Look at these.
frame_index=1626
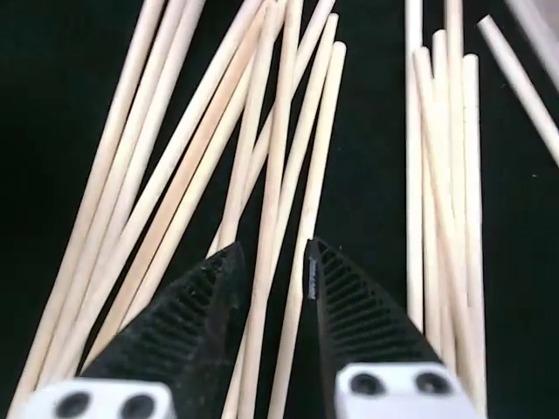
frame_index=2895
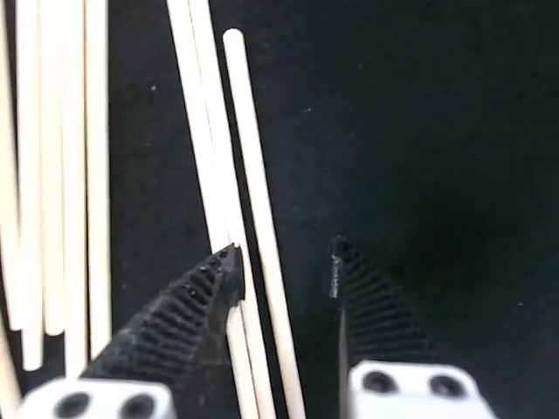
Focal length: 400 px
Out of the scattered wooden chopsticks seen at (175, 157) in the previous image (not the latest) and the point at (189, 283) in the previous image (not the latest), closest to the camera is the point at (189, 283) in the previous image (not the latest).
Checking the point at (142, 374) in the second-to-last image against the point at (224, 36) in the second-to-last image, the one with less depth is the point at (142, 374) in the second-to-last image.
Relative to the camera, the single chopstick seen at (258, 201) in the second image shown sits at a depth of 12.7 centimeters.
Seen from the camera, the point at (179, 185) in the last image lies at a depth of 12.2 centimeters.
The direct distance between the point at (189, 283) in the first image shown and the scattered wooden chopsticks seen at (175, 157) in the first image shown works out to 5.6 centimeters.
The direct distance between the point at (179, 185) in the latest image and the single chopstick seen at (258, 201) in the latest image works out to 2.5 centimeters.
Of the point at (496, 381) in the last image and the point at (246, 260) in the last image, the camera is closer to the point at (246, 260) in the last image.
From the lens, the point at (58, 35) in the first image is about 14.5 centimeters away.
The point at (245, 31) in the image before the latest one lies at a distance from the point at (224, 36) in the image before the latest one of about 0.8 centimeters.
